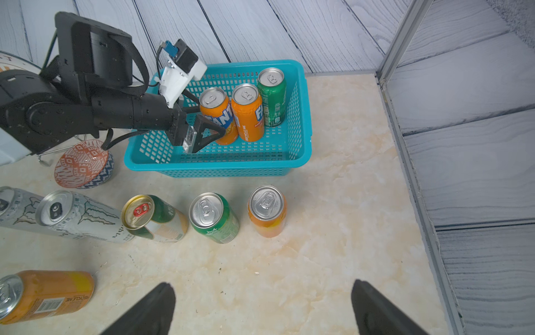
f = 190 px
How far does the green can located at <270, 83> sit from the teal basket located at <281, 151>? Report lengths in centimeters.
14.1

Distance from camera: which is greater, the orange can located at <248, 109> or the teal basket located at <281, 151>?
teal basket

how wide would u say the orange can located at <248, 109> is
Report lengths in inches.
2.4

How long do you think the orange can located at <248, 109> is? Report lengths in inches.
4.8

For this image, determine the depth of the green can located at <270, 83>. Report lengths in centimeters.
38.0

